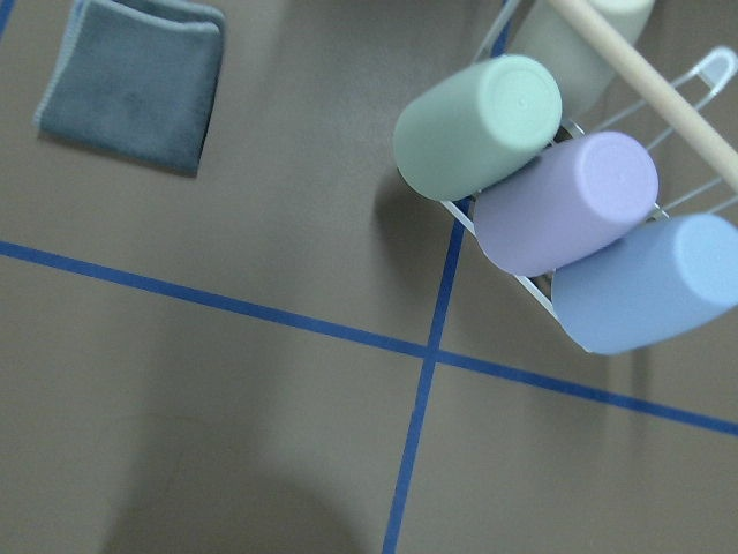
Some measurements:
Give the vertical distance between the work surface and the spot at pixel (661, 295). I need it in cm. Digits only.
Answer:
13.8
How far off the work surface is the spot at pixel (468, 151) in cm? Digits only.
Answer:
13.0
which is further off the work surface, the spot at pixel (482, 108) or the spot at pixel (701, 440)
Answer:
spot at pixel (482, 108)
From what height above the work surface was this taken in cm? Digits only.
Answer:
41.9
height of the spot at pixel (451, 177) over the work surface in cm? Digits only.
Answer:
9.5
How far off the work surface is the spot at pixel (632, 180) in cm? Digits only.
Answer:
15.2
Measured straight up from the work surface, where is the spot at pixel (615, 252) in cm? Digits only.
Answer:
11.5
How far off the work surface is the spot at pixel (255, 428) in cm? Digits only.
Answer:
0.0
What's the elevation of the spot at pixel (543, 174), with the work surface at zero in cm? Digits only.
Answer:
13.3
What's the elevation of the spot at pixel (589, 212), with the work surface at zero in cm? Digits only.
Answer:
14.7
